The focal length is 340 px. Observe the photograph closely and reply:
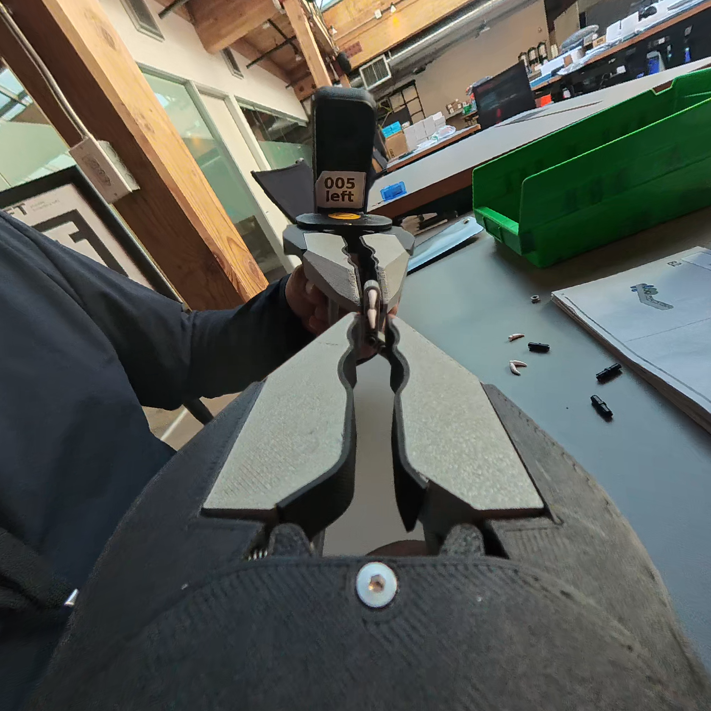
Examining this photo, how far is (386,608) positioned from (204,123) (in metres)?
5.089

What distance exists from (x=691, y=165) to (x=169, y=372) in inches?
22.21

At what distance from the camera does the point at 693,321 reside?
0.706 feet

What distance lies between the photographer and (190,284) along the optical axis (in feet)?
3.093

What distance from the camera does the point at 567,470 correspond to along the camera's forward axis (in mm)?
70

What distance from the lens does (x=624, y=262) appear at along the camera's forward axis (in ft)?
1.031

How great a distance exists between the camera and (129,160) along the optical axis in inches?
31.49

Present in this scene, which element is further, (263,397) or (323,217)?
(323,217)

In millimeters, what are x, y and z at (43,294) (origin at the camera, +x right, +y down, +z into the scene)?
(-247, -50, 288)

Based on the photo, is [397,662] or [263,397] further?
[263,397]

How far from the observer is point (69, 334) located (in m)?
0.286

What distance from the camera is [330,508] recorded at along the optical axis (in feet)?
0.235

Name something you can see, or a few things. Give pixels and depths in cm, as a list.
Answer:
- green bin [606,190]: 32.0 cm

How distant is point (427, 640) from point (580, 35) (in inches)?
232.16

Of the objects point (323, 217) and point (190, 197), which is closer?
point (323, 217)

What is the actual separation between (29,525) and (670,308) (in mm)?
429

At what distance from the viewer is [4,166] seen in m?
2.630

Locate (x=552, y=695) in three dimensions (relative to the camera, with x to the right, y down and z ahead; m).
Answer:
(0.023, 0.040, 0.040)
